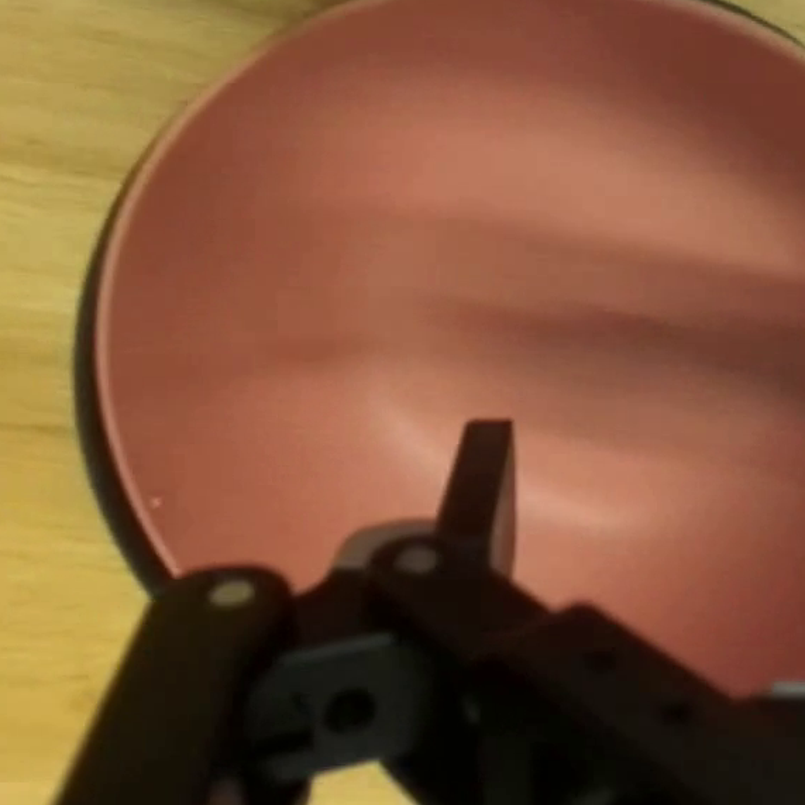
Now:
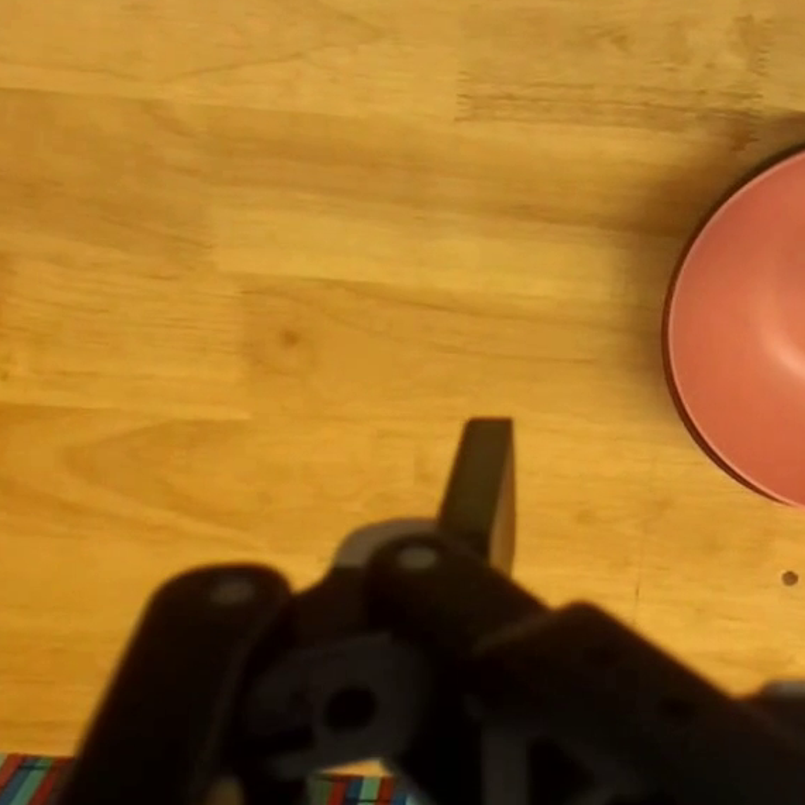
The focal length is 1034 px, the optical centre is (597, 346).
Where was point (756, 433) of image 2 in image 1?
hidden
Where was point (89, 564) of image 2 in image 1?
out of view
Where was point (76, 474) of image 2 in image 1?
out of view
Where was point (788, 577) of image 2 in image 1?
hidden
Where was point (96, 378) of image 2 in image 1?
out of view
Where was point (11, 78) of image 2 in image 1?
out of view
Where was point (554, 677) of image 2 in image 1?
on the gripper
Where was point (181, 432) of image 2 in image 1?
out of view
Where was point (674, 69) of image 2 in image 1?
out of view
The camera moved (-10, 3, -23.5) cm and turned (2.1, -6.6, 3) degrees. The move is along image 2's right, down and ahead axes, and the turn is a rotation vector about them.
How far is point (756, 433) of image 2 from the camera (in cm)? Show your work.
In image 1: hidden, so can't triangulate
Estimated depth ≈ 48.9 cm
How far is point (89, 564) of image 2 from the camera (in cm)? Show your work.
In image 1: out of view, so can't triangulate
Estimated depth ≈ 55.1 cm
